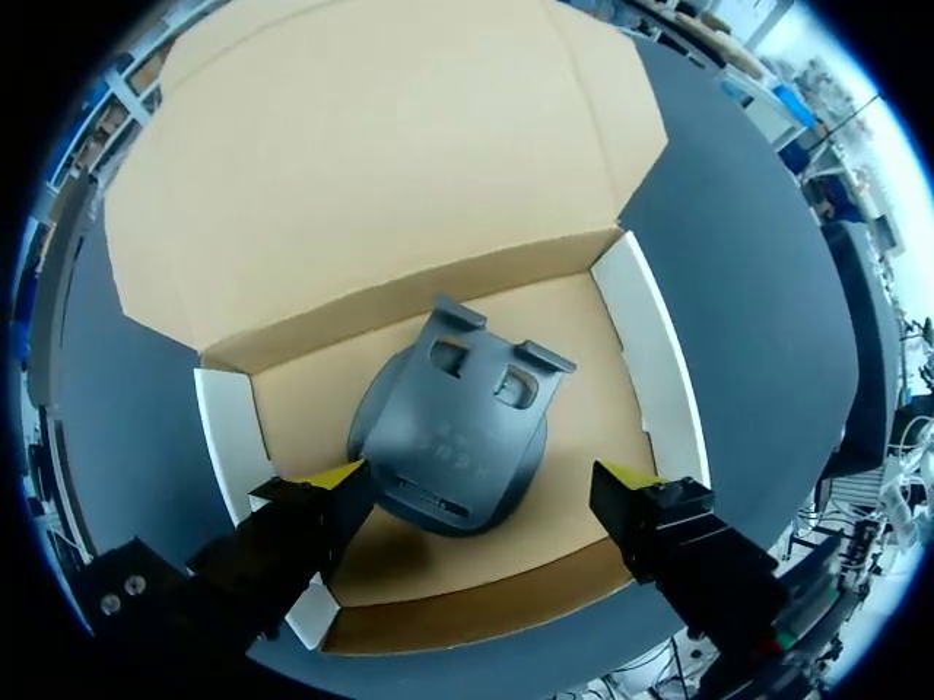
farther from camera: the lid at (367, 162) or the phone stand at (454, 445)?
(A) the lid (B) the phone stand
B
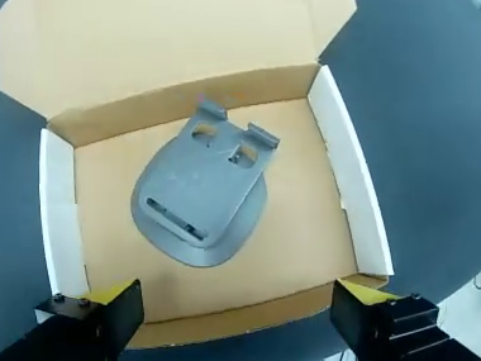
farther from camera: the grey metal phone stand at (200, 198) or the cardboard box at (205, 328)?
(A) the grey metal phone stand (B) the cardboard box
A
